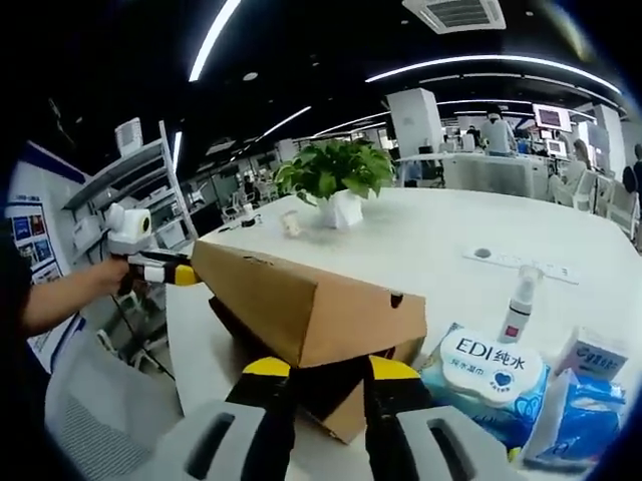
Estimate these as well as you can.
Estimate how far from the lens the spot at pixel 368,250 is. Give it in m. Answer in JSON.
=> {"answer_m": 0.524}
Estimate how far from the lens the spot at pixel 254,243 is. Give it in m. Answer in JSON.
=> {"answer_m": 0.814}
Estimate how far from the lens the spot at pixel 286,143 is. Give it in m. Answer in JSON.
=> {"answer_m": 5.646}
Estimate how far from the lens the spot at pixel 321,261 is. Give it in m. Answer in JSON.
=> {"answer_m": 0.534}
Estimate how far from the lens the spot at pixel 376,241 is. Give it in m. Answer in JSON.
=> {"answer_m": 0.557}
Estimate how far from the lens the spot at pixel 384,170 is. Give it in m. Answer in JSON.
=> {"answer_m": 0.585}
